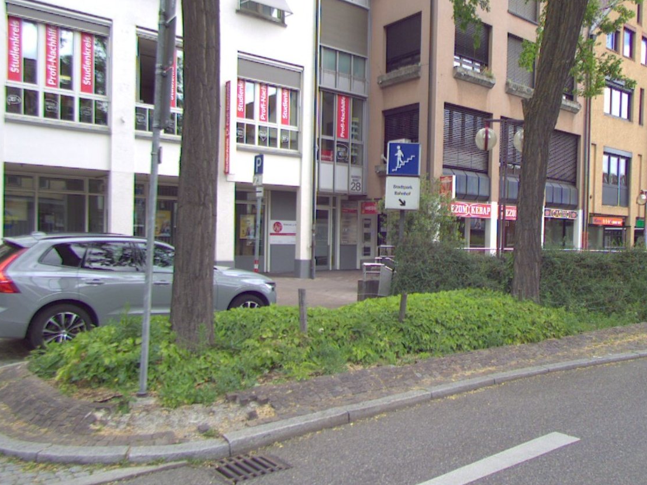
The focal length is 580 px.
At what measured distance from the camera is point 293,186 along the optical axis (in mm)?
21558

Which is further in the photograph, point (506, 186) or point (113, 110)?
point (113, 110)

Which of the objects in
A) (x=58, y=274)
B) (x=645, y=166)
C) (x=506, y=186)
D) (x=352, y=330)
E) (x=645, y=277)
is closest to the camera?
(x=352, y=330)

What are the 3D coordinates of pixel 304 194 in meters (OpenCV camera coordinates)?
(-0.59, -1.63, 20.49)

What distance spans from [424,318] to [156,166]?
160 inches

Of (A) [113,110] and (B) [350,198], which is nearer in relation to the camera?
(A) [113,110]

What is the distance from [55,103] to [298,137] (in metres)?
7.55

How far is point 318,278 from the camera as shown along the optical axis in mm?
20496

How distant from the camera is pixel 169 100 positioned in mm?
5238

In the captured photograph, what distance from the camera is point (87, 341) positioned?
247 inches

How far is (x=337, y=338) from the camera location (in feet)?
22.8

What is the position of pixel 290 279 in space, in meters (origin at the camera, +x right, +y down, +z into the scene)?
(-1.05, 1.20, 19.60)

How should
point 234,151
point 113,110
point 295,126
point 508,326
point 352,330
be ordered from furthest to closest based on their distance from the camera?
1. point 295,126
2. point 234,151
3. point 113,110
4. point 508,326
5. point 352,330

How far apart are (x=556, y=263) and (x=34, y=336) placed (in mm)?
9719

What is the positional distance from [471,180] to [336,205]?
581cm

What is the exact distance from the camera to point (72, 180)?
21.9 meters

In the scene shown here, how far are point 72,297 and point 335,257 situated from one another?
16697mm

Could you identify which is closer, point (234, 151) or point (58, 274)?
point (58, 274)

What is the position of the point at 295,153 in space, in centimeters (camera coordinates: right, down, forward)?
(-92, -295, 2026)

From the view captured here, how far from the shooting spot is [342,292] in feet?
52.6

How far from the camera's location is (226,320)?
7268mm

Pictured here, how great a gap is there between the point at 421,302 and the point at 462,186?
14.2m

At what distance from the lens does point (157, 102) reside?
17.0 feet
